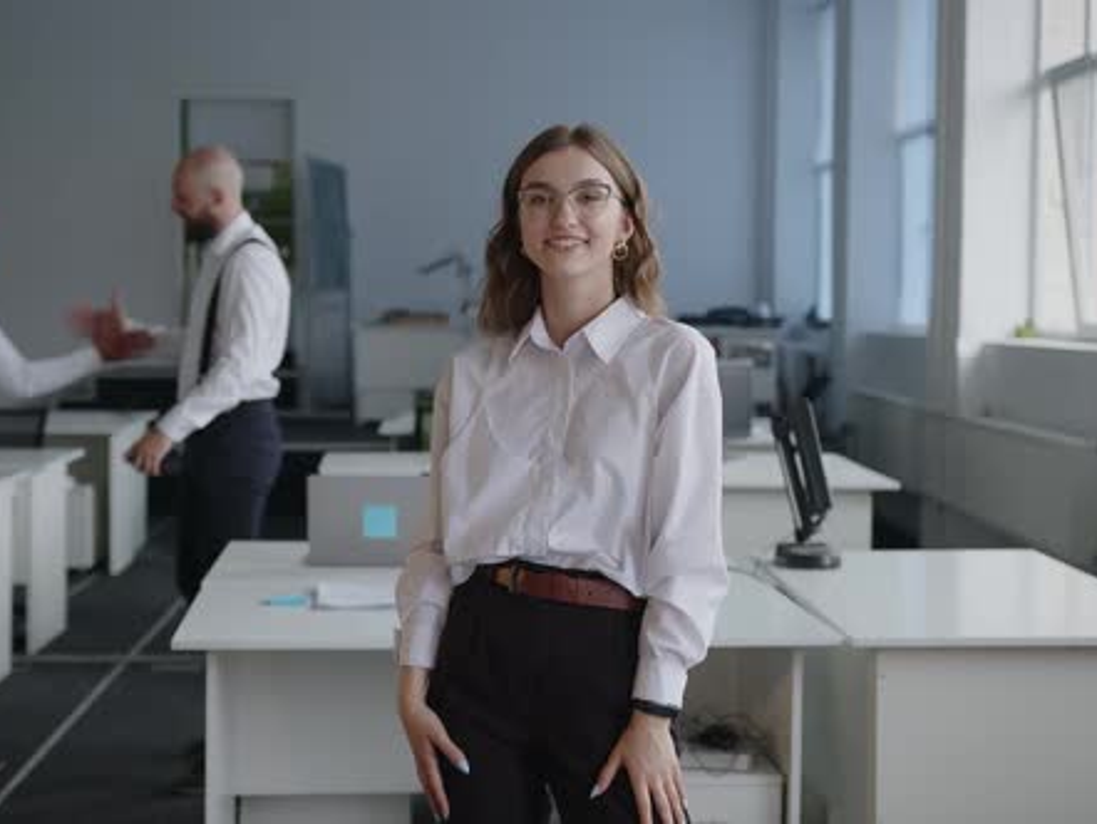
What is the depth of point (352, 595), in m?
3.193
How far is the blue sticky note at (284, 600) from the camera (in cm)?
320.9
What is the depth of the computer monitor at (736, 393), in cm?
596.5
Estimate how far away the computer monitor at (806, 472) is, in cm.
365.2
